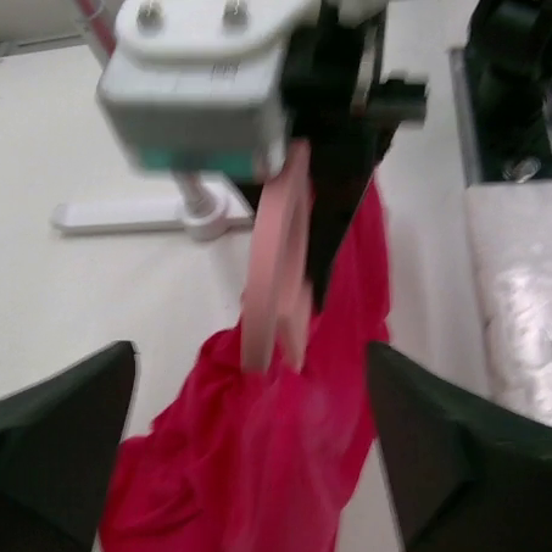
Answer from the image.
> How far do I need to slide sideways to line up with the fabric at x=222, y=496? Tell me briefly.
Probably 28 mm to the left.
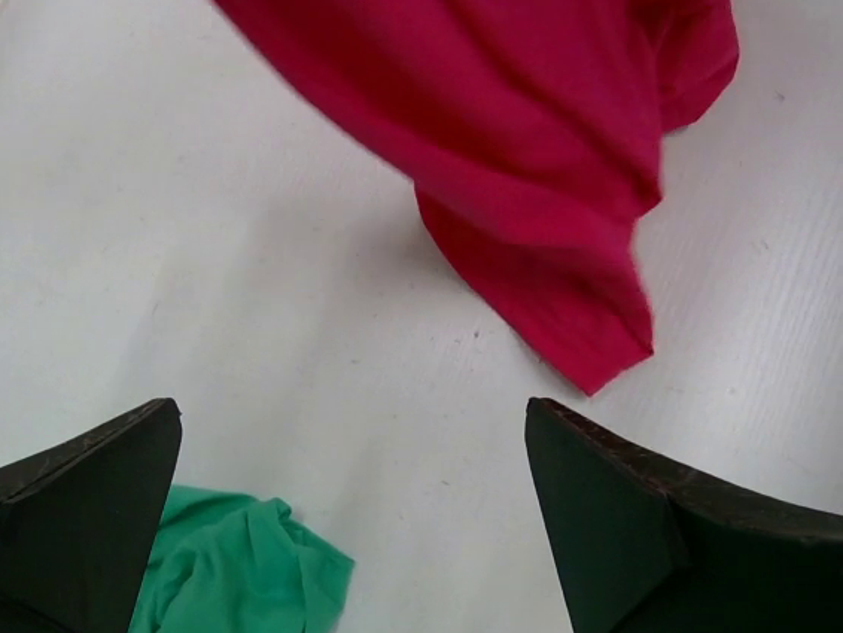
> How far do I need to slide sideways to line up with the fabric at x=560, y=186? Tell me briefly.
Probably 93 mm to the right.
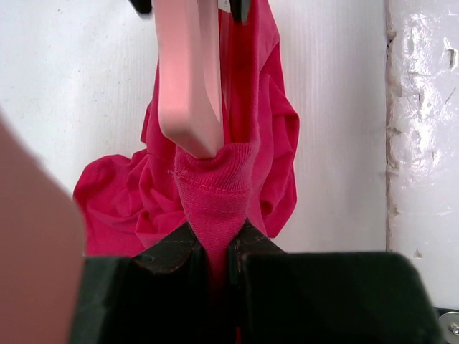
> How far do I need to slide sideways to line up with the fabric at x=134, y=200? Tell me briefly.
Probably 105 mm to the left.
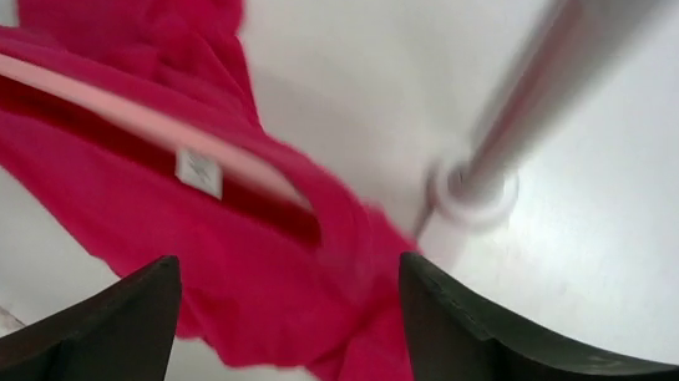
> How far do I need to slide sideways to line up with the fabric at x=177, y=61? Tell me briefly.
Probably 91 mm to the left.
